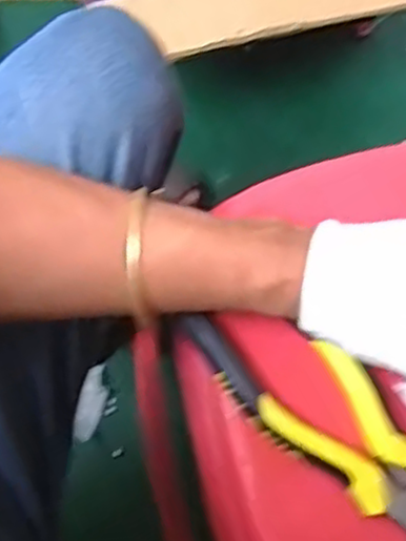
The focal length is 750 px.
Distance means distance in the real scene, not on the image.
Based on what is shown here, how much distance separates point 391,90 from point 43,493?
693 millimetres

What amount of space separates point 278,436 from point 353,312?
0.275 ft

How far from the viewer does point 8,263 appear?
0.343 m

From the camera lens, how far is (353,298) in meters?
0.354

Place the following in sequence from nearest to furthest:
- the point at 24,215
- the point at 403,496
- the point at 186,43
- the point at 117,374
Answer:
the point at 24,215, the point at 403,496, the point at 186,43, the point at 117,374

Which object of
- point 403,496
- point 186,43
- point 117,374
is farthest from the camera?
point 117,374

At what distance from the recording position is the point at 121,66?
411mm

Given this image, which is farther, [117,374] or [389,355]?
[117,374]

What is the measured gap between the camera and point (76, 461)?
0.827 m

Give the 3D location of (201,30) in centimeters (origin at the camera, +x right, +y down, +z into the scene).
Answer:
(-0.1, -24.2, 74.3)

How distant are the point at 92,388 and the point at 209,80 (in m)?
0.378

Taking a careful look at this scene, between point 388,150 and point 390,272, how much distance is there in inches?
5.30

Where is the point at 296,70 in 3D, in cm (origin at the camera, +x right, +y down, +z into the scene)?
(11.6, -24.8, 92.4)

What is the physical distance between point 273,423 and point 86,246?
5.22 inches

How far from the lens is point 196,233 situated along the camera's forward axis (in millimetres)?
365

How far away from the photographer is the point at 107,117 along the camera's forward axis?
1.342 ft

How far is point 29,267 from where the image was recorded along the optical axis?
1.140ft

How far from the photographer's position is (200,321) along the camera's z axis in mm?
407

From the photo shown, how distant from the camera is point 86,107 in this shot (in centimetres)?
40.4

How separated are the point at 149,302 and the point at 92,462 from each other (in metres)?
0.503

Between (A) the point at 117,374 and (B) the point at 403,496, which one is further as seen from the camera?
(A) the point at 117,374

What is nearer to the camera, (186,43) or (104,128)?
(104,128)

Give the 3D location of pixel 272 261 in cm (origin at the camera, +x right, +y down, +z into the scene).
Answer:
(3.3, -0.5, 35.8)
